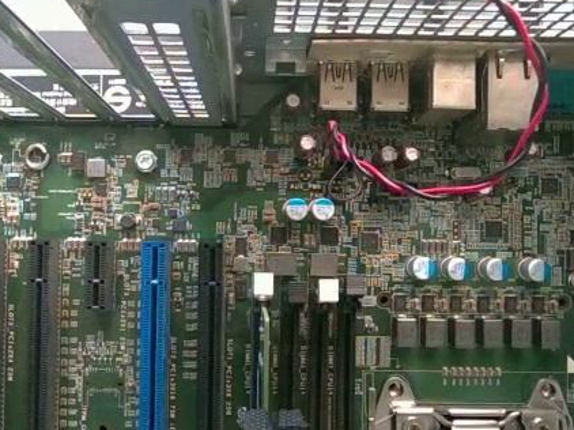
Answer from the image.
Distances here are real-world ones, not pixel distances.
How distant is the point at 336,334 from the point at 8,15?

5.7 in

between the point at 8,15 and the point at 67,136 which is further from camera

The point at 67,136

depth of the point at 241,203

7.8 in

I want to know how far the point at 374,353 is from the camera.

7.9 in

depth from camera for the point at 546,423

7.7 in

Along the viewing direction, how far away is the point at 336,334?

7.7 in

